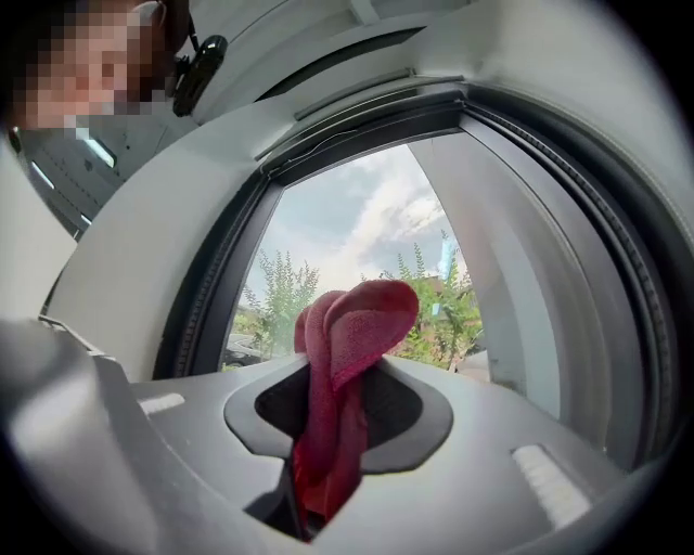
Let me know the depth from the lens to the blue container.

no blue container visible

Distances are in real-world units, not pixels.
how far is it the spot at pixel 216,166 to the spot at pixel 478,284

1.203 m

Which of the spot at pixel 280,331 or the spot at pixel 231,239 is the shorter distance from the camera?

the spot at pixel 231,239

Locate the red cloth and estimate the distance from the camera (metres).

342,373, 0.076 m

